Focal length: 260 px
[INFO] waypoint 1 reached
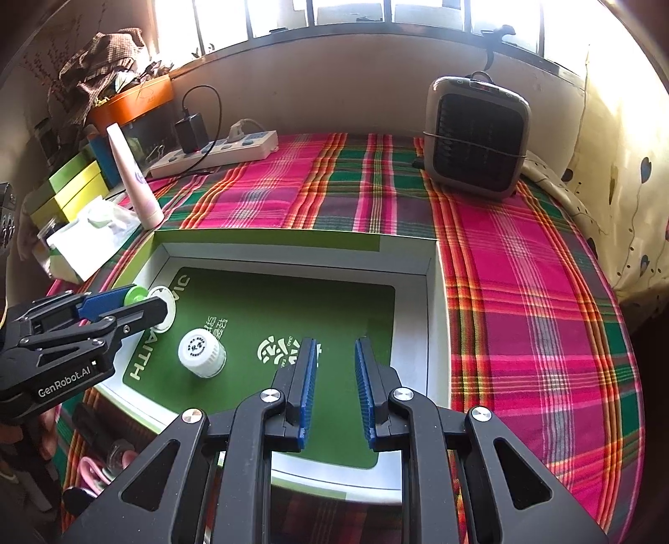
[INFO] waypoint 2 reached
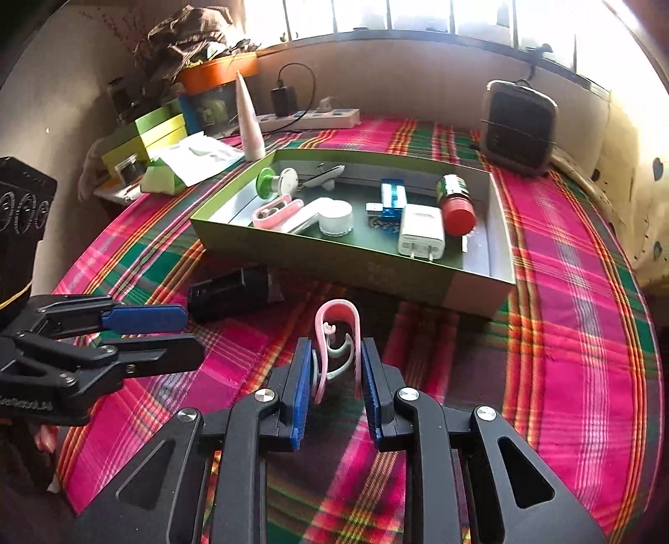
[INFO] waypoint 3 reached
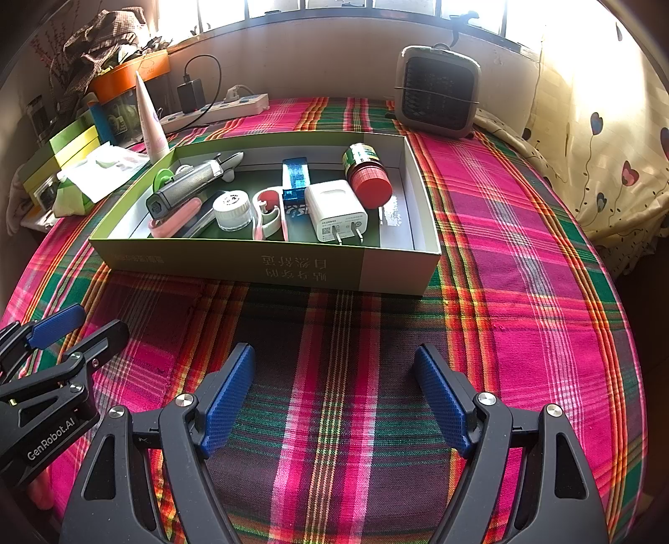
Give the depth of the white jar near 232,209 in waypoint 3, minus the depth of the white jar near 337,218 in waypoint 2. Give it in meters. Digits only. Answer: -0.033
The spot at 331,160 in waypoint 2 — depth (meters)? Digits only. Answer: 0.261
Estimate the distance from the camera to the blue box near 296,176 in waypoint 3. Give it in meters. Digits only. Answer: 0.188
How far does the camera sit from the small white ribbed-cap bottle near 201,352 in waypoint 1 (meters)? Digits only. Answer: 0.134
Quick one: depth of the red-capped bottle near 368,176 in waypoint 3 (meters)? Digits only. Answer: 0.163
